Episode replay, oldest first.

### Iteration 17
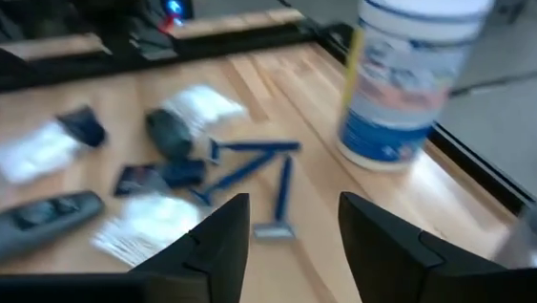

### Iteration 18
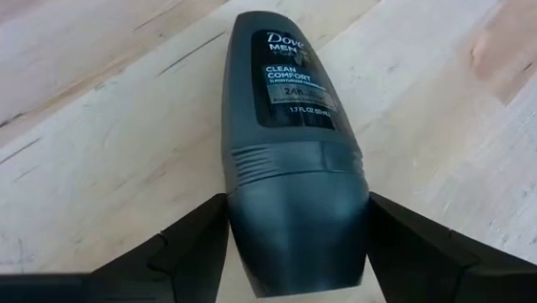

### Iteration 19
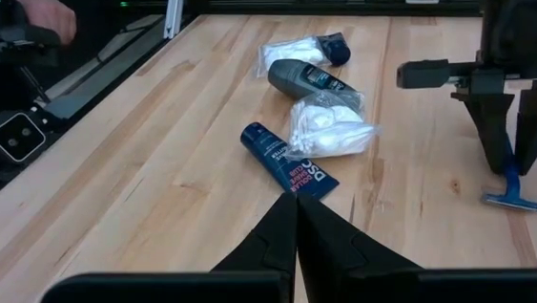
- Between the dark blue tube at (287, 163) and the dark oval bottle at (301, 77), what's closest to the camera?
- the dark blue tube
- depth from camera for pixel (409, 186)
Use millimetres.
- 276 mm
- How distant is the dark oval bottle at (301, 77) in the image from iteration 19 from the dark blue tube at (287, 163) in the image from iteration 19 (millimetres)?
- 120 mm
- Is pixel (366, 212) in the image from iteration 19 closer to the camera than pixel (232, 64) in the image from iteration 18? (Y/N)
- N
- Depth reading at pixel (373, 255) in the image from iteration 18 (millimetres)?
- 96 mm
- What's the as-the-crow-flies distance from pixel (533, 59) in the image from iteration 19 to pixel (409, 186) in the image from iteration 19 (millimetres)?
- 128 mm
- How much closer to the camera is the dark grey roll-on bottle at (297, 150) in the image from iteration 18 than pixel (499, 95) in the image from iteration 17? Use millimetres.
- 1971 mm
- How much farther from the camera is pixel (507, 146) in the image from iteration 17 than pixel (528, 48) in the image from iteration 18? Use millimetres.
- 1514 mm
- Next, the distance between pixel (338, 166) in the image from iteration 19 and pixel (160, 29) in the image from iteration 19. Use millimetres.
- 486 mm
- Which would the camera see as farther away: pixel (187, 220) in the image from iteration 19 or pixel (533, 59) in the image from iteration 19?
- pixel (187, 220) in the image from iteration 19
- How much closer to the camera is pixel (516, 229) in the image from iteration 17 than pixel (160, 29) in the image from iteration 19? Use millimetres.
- 375 mm
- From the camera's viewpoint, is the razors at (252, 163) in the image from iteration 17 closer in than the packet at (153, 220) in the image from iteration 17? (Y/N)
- N
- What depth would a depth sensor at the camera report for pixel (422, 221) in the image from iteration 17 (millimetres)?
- 320 mm
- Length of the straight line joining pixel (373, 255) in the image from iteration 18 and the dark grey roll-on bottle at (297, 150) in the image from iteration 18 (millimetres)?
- 42 mm
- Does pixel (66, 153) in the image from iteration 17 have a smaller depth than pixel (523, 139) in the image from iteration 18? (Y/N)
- N
